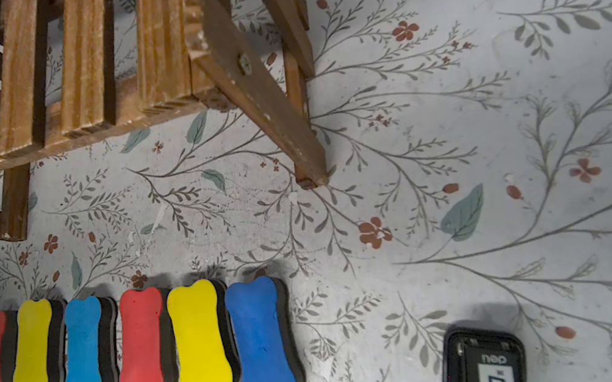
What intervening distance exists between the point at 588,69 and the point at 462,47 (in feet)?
0.214

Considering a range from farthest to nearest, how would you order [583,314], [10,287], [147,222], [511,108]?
1. [10,287]
2. [147,222]
3. [511,108]
4. [583,314]

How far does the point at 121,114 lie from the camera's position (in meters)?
0.163

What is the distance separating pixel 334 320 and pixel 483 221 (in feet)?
0.336

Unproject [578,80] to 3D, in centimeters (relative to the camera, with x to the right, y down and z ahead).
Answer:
(14.7, -5.6, 26.3)

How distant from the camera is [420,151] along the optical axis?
276 millimetres

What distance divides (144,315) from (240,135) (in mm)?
144

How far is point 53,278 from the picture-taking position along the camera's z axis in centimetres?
33.1

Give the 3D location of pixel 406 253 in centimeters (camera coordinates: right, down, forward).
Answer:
(5.8, 3.6, 26.3)

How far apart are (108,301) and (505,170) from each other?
28.5 cm

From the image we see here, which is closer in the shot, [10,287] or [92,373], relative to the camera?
[92,373]

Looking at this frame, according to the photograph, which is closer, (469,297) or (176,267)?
(469,297)

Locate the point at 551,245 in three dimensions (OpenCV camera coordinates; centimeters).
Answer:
(12.8, 2.8, 24.7)

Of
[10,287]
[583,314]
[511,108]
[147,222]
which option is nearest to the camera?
[583,314]

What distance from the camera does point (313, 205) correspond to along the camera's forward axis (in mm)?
285

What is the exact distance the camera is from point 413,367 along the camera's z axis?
24.8 centimetres

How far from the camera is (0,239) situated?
0.338 meters

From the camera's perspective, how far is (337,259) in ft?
0.895

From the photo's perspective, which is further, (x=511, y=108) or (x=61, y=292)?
(x=61, y=292)

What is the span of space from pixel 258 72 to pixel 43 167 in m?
0.304

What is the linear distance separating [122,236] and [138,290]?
0.059 meters

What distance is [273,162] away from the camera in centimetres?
30.1

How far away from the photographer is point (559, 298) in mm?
240
